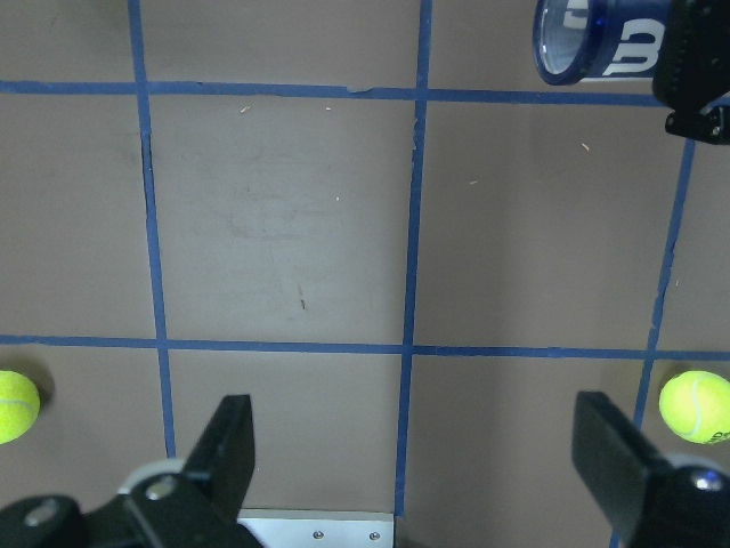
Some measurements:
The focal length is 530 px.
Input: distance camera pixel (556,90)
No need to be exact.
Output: Around 0.46 m.
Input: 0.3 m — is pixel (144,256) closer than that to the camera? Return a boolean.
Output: false
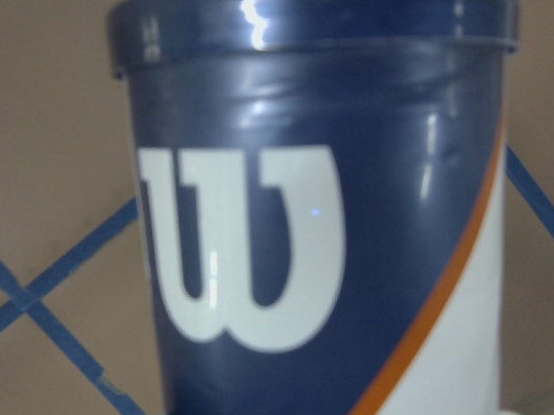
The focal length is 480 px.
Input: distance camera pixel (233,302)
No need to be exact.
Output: Around 0.10 m.
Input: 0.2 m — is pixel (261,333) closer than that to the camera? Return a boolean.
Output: true
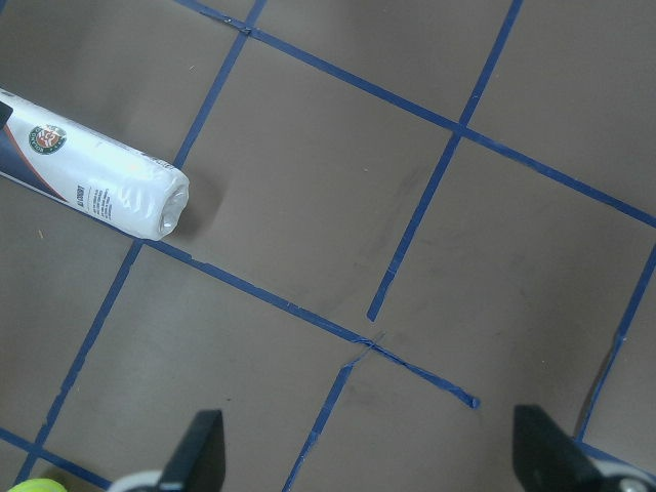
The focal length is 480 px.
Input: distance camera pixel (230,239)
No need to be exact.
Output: Around 0.48 m.
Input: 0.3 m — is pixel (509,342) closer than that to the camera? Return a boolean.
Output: false
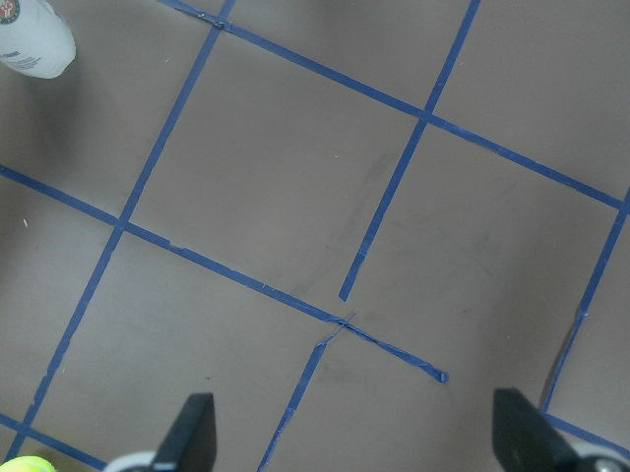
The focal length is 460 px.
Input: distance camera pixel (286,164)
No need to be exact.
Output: Around 0.49 m.
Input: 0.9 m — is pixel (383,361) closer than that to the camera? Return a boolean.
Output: true
